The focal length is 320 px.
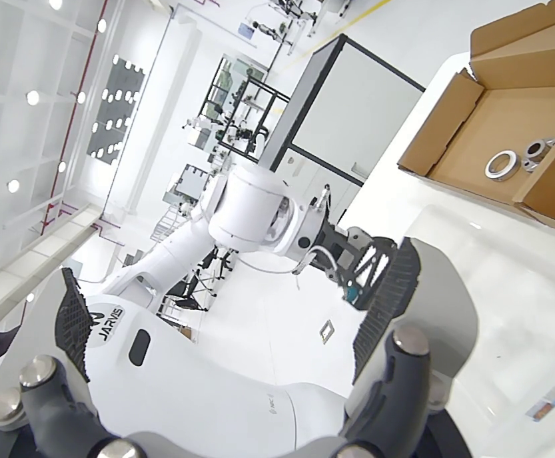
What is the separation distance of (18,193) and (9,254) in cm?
108.4

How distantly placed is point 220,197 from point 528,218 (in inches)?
16.91

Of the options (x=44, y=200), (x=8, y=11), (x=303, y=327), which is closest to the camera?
(x=303, y=327)

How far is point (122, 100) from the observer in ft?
18.014

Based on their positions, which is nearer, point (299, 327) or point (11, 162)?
point (299, 327)

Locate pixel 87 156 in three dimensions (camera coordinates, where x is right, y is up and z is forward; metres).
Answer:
(-3.521, 1.328, 5.586)

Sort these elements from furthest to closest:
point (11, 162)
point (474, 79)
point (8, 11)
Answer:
point (11, 162), point (8, 11), point (474, 79)

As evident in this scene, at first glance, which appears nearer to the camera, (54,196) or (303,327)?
(303,327)

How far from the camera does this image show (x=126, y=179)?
5743 millimetres

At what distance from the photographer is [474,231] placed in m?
0.543

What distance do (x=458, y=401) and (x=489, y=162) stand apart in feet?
1.260

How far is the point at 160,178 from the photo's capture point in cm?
579.6

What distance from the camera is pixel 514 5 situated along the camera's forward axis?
181.0cm

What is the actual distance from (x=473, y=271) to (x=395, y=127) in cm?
78.0

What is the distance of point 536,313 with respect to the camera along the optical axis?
399 millimetres

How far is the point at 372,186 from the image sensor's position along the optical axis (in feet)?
3.035

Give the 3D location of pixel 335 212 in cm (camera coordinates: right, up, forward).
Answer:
(19.1, 5.5, 117.2)

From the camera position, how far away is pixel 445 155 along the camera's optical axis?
2.286 feet

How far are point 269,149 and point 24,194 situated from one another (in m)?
5.198

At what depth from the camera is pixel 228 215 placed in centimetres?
40.0

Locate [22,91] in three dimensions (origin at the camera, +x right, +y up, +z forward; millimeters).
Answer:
(-3364, 1818, 3892)

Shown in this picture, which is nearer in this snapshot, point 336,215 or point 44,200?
point 336,215

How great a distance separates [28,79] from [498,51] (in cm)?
523.7
